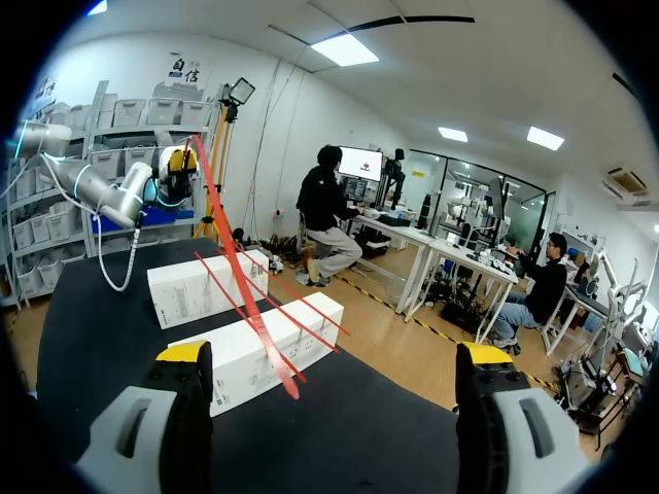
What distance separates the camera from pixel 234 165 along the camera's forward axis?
222.1 centimetres

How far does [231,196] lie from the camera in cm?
234.3

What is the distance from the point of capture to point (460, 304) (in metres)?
2.214

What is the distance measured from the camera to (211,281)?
38.6 cm

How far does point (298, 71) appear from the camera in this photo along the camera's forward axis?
2233 millimetres

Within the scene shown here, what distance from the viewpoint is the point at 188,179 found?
0.340 m

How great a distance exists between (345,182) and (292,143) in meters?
0.980

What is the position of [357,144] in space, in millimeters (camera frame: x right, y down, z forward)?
(436, -2045, 3770)

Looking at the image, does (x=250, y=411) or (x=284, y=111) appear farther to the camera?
(x=284, y=111)

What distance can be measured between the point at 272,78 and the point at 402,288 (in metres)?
3.121

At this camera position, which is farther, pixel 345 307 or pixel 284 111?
pixel 284 111

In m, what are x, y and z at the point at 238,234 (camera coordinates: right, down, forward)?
(-0.986, -0.181, 2.062)

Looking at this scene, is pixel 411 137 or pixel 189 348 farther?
pixel 411 137

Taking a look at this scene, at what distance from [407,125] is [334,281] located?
3.962 meters

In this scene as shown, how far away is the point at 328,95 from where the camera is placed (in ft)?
9.212

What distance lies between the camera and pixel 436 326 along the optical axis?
71.33 inches

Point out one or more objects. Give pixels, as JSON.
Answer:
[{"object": "red tape", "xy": [249, 281]}]

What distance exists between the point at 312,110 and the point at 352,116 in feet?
3.226
